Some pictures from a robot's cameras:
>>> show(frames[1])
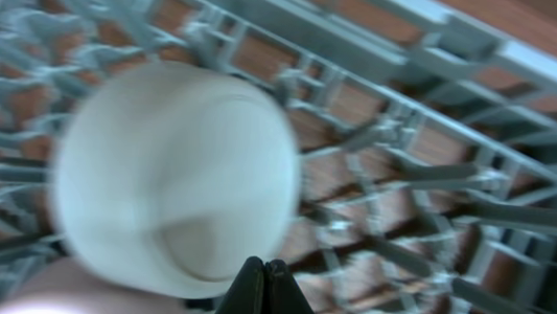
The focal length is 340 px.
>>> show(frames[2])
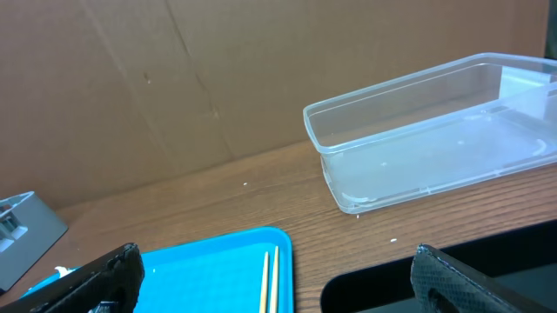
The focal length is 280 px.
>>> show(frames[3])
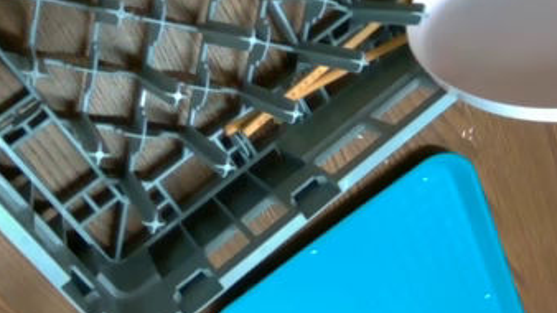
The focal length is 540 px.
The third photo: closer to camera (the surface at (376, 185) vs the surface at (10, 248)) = the surface at (10, 248)
